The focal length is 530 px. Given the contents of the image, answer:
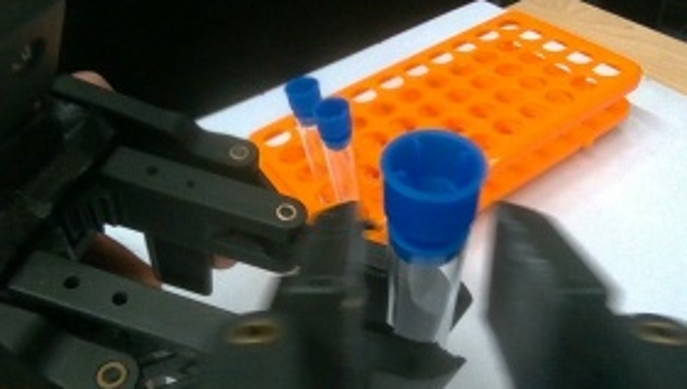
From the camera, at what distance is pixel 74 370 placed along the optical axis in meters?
0.08

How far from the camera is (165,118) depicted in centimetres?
12.3

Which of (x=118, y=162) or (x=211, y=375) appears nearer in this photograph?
(x=211, y=375)

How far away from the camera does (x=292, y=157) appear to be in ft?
1.11

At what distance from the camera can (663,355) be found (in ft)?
0.25

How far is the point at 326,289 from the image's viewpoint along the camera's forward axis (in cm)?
9.4

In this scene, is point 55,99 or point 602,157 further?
point 602,157

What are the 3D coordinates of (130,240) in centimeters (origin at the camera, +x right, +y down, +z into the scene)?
(-14.3, 3.2, 36.5)

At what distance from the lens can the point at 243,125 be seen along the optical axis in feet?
1.46

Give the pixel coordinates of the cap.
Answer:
[431, 189]

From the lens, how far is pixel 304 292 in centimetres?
9.4

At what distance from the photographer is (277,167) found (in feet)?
1.05

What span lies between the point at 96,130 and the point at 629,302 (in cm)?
26.5

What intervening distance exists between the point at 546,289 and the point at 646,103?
0.36 m

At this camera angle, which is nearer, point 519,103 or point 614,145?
point 519,103

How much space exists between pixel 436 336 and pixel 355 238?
2.7 cm

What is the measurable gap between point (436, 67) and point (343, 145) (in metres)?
0.16

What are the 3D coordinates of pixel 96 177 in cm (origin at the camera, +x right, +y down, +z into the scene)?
(-5.0, -0.3, 11.1)
